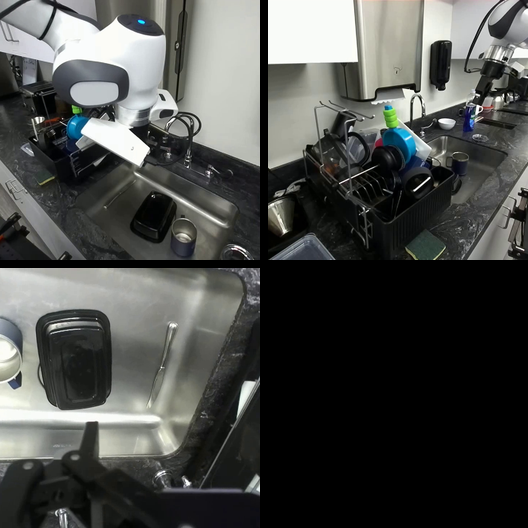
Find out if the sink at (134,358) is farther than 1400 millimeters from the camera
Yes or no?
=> No.
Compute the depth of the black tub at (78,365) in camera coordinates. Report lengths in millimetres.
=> Around 525 millimeters.
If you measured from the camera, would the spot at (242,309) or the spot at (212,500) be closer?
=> The spot at (212,500).
